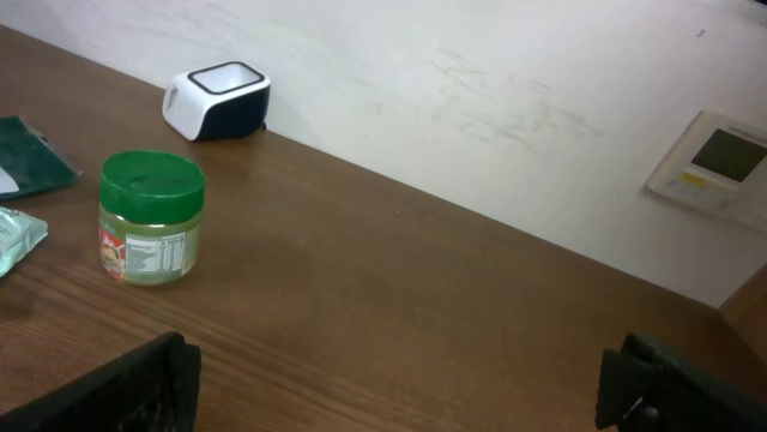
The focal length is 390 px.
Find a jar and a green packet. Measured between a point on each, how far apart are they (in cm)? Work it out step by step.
Jar: pixel (152, 181), depth ≈ 26.6 cm
Green packet: pixel (36, 172), depth ≈ 34.6 cm
Gap across the image ≈ 15.3 cm
Depth gap = 34.6 − 26.6 = 8.0 cm
Distance = √(gap across the image² + depth gap²) = √(15.3² + 8.0²) = 17.3 cm
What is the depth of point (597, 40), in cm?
51.4
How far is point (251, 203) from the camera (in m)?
0.44
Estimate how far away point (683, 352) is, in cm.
50.2
